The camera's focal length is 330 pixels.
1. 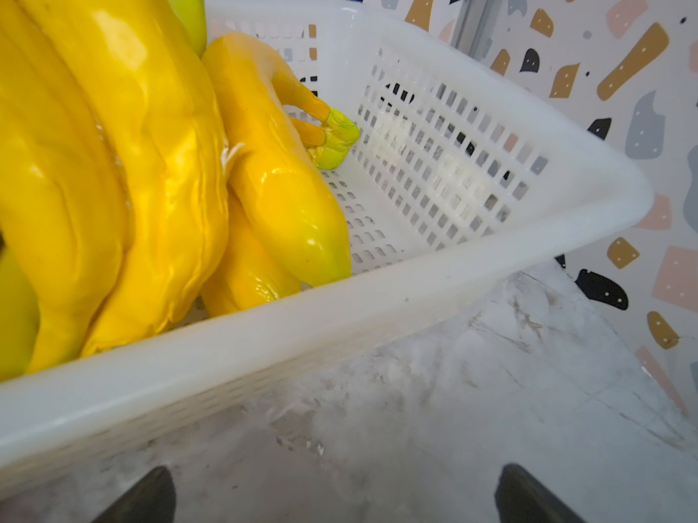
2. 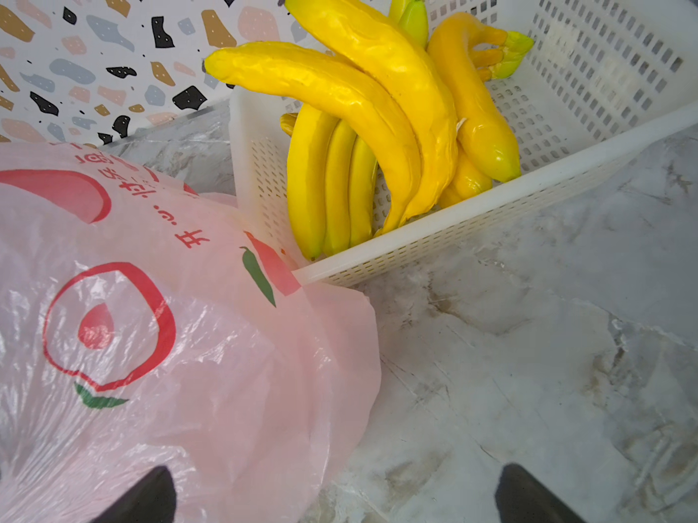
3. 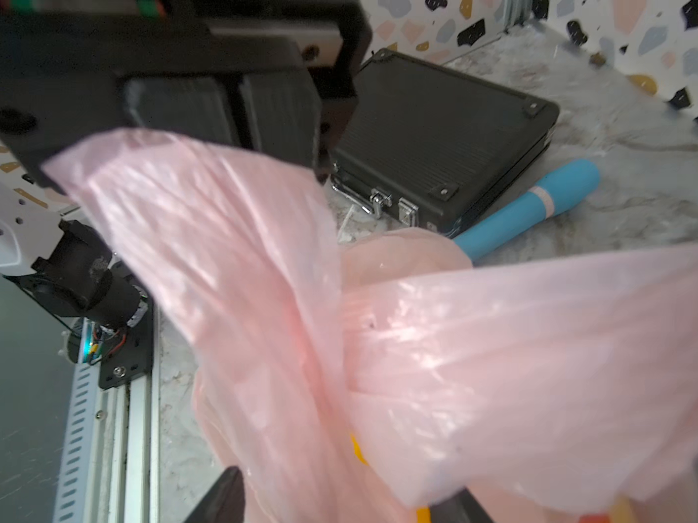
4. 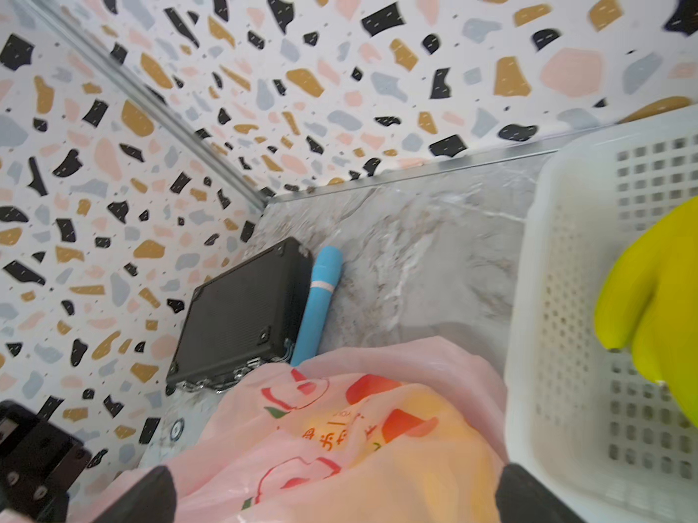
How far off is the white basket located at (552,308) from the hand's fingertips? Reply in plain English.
My estimate: 223 mm.
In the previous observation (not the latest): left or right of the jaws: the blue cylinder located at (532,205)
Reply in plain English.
Right for the blue cylinder located at (532,205).
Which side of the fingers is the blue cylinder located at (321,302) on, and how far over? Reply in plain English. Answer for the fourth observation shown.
28 mm left.
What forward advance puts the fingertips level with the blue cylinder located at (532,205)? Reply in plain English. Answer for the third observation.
The blue cylinder located at (532,205): 302 mm.
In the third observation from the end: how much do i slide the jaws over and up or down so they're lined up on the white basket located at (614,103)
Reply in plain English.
Translate 220 mm right and 97 mm up.
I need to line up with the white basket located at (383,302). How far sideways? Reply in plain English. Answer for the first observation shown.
Close to 10 mm right.
